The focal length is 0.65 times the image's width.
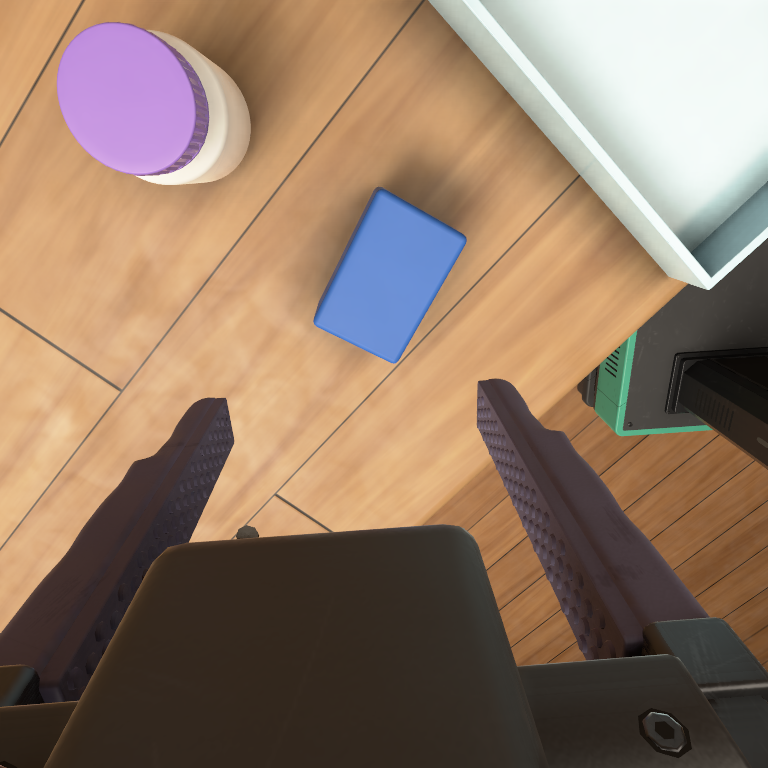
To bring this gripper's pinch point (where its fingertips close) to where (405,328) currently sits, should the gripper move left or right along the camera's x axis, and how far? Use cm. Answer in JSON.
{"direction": "right", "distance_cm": 2.3}

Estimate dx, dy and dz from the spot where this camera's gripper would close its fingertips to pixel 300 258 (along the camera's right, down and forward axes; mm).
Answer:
(-47, -94, 175)

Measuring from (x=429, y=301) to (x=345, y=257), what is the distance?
57 millimetres

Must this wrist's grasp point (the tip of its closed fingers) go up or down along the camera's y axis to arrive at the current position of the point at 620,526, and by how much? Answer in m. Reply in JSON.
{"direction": "down", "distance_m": 0.018}

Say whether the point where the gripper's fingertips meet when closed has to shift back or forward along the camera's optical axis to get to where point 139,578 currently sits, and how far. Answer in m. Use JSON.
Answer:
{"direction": "back", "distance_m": 0.072}

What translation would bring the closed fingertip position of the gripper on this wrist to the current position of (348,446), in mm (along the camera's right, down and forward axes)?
(-18, 40, 233)

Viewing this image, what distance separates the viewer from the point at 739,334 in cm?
92.8

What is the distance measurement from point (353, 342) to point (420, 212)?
0.086 metres

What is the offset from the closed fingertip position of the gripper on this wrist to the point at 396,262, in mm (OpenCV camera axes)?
(17, -80, 130)

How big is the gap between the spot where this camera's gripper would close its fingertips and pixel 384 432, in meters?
0.232

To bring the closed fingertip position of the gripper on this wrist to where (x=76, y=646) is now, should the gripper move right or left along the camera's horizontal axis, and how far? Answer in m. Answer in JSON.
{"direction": "left", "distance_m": 0.037}

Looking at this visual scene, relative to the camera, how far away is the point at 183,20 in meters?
0.289

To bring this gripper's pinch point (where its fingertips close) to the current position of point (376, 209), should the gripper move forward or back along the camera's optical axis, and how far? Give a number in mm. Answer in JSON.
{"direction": "forward", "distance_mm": 118}

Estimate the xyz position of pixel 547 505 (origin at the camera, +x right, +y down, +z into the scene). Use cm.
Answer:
(3.4, 2.5, 10.4)

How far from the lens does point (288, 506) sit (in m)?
0.420

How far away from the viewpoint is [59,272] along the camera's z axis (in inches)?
13.37

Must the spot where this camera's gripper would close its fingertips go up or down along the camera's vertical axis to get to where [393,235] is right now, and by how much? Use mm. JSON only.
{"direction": "up", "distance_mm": 94}

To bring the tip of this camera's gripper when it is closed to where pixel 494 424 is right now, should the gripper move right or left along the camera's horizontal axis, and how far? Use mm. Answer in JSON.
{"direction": "right", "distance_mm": 41}

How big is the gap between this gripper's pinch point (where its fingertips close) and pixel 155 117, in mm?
161

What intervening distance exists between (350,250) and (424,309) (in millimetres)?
57
